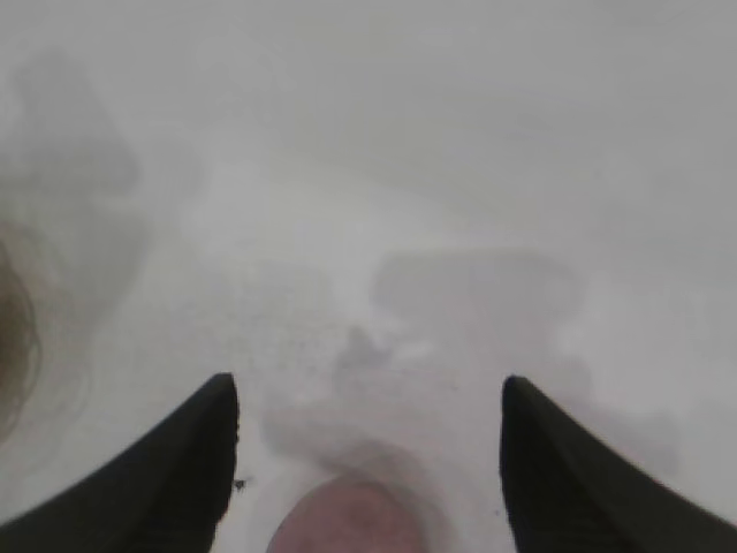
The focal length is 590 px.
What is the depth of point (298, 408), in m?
0.247
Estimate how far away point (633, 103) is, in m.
0.239
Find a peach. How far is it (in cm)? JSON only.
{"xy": [352, 522], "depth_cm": 20.5}
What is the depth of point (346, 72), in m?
0.262
